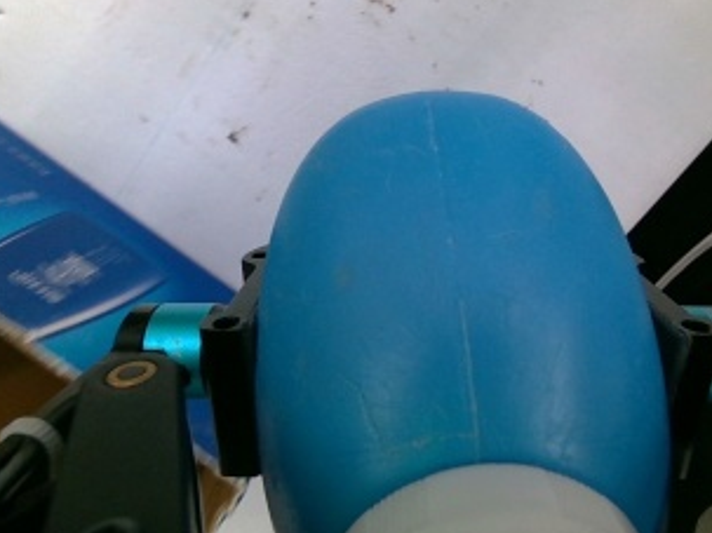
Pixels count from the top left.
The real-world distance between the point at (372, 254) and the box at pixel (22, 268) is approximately 22.1 centimeters.
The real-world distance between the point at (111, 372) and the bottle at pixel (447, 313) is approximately 4.9 centimeters.
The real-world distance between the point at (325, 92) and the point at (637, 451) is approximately 30.4 centimeters.
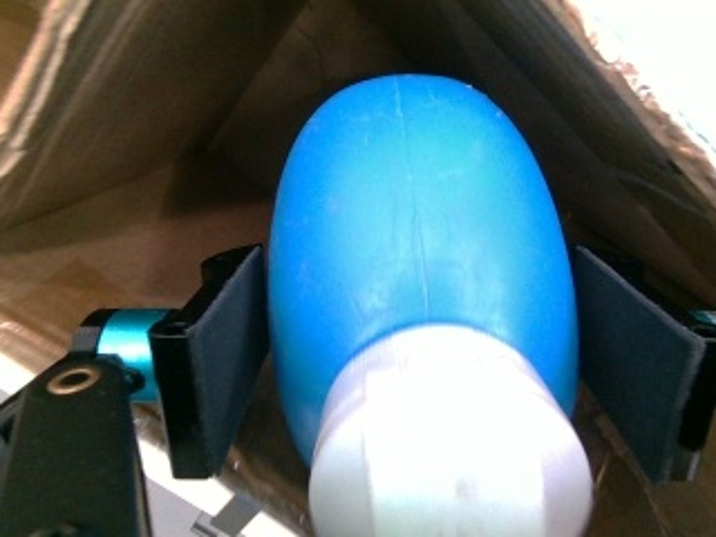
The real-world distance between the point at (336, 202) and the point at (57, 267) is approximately 6.1 centimeters.
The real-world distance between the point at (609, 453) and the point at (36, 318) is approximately 14.3 centimeters.
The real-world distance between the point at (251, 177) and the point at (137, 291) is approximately 13.4 centimeters.
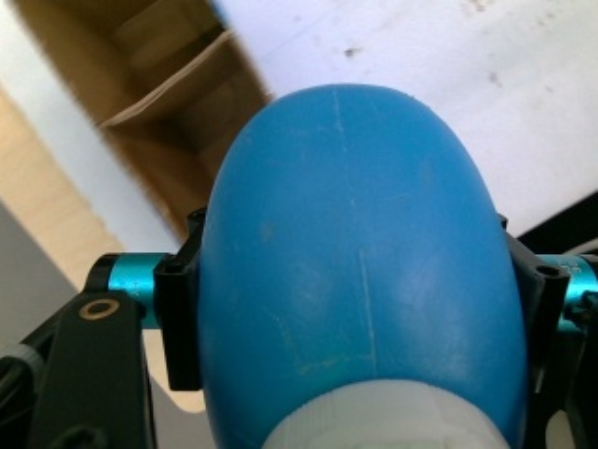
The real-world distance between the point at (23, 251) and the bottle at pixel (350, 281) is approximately 132.4 centimeters.
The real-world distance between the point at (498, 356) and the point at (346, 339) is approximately 2.8 centimeters.
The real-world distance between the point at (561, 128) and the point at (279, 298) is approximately 44.8 centimeters.
